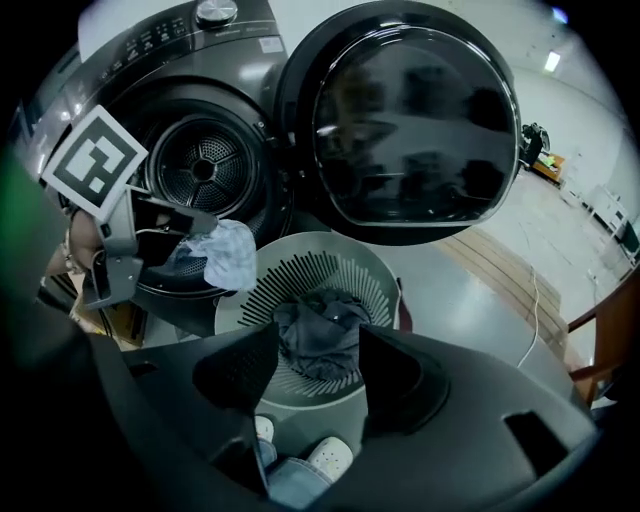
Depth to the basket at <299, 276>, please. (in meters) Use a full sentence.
The basket at <299, 276> is at a depth of 0.464 m.

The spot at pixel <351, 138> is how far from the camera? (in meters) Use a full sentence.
From where the picture was taken, the spot at pixel <351, 138> is about 0.179 m away.

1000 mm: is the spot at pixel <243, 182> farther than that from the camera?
no

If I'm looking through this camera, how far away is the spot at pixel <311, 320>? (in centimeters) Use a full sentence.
The estimated depth of the spot at pixel <311, 320> from the camera is 39.7 cm.

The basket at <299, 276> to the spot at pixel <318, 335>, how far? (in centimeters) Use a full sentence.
Measured in 3D, the distance from the basket at <299, 276> to the spot at pixel <318, 335> is 18.3 cm.

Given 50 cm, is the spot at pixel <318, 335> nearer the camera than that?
yes

